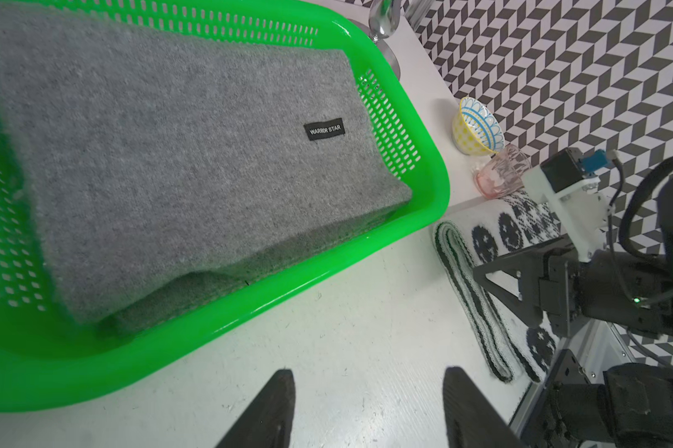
Estimate how far the green basket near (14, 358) sits to the left or right of the gripper tips. Report lengths in centimetres.

13.7cm to the left, roughly.

How far must the end effector move forward until its tips are level with the green basket in centimetres?

Estimated 1.4cm.

